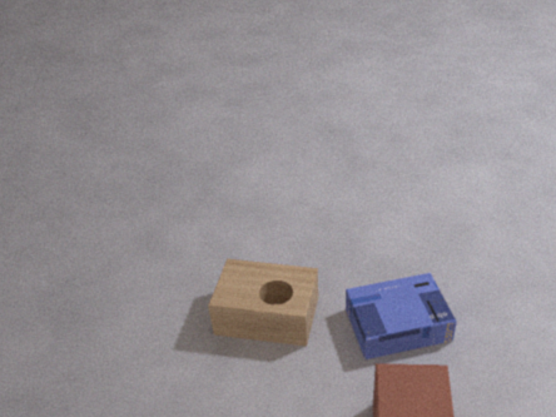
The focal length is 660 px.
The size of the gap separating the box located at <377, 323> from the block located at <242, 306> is 2.1 centimeters.
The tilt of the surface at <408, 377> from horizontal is 0°.
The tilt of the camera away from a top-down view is 52°.
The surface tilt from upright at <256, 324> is 0°.
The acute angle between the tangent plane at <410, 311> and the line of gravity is 90°.
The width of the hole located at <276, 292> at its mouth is 2.3 centimeters.
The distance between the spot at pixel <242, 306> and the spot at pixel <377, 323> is 9.1 centimeters.
